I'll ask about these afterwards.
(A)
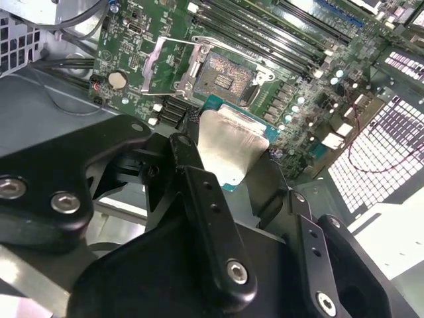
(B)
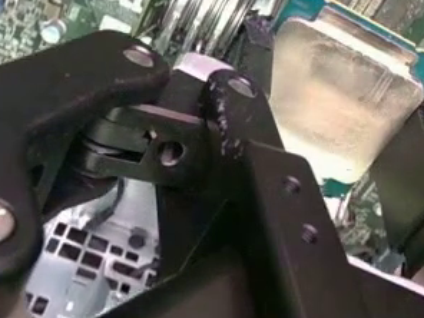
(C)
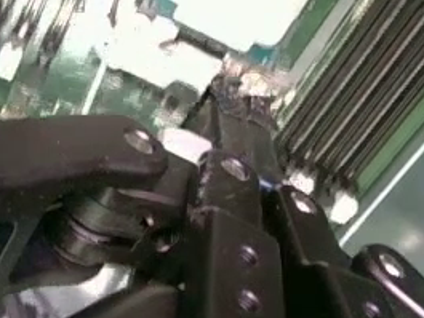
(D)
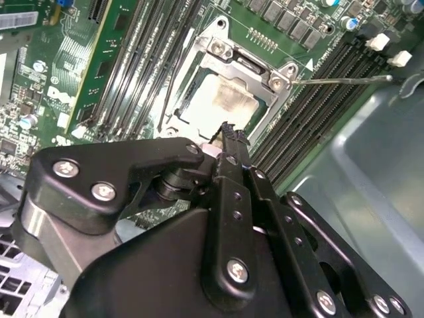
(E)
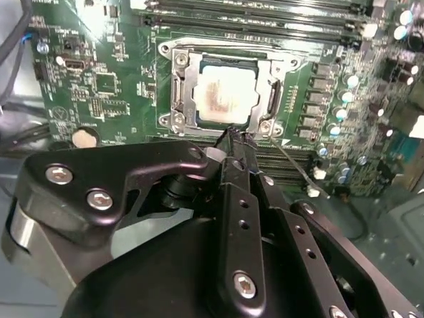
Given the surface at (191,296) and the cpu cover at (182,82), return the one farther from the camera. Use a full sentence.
Measured from the camera, the farther of the surface at (191,296) and the cpu cover at (182,82) is the cpu cover at (182,82).
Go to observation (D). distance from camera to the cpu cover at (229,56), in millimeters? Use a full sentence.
The cpu cover at (229,56) lies at roughly 172 millimetres from the camera.
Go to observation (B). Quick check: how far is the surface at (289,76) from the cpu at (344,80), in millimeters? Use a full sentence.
The 3D distance between the surface at (289,76) and the cpu at (344,80) comes to 14 millimetres.
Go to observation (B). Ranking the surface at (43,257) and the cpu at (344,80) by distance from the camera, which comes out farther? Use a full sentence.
Comparing how far the surface at (43,257) and the cpu at (344,80) are from the camera, the farther is the surface at (43,257).
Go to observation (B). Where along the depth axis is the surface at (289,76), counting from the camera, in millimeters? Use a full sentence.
The z-distance from the camera to the surface at (289,76) is 141 millimetres.
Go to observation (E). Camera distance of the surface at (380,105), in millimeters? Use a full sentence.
The z-distance from the camera to the surface at (380,105) is 222 millimetres.
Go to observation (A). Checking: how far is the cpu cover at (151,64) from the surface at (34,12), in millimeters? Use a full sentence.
Between the cpu cover at (151,64) and the surface at (34,12), the distance is 100 millimetres.
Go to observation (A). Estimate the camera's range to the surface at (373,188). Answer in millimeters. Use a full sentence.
The camera depth at the surface at (373,188) is 258 millimetres.
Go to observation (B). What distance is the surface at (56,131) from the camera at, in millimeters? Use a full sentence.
The estimated depth of the surface at (56,131) from the camera is 84 millimetres.
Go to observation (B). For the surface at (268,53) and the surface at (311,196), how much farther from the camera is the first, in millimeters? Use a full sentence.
Measured from the camera, the surface at (268,53) sits behind the surface at (311,196) by 45 millimetres.
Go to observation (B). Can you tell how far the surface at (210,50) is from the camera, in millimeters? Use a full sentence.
Looking through the camera, the surface at (210,50) is about 268 millimetres away.
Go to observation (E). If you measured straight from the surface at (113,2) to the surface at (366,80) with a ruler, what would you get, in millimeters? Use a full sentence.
The 3D distance between the surface at (113,2) and the surface at (366,80) comes to 190 millimetres.
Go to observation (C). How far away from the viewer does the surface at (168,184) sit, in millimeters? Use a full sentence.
From the lens, the surface at (168,184) is about 119 millimetres away.
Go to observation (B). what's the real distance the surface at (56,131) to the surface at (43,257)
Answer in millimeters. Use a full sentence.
distance from the surface at (56,131) to the surface at (43,257) is roughly 268 millimetres
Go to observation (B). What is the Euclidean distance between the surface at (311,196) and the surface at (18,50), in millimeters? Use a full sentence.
The distance of the surface at (311,196) from the surface at (18,50) is about 233 millimetres.
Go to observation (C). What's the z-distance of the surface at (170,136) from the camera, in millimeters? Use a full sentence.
The z-distance from the camera to the surface at (170,136) is 139 millimetres.
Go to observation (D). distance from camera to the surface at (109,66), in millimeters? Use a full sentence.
The depth of the surface at (109,66) is 165 millimetres.
